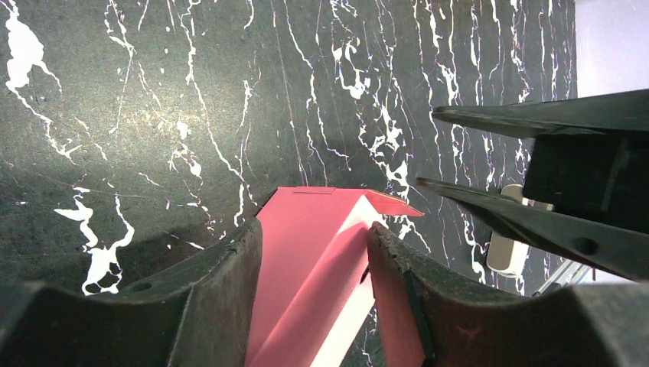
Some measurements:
Measured from the camera, pixel (399, 175) is 28.4 cm away.
From where the picture was taken, pixel (591, 246) is about 14.9 cm away.
The depth at pixel (319, 67) is 22.8 cm.
Of the pair pixel (307, 107) and pixel (144, 90), the one farther out is pixel (307, 107).
Going straight from pixel (319, 67) to pixel (314, 202) covers 11.0 cm.
Of pixel (314, 202) and pixel (135, 289), nearest the camera position is pixel (135, 289).
The actual distance between pixel (144, 90) and pixel (307, 107) is close to 9.9 cm.
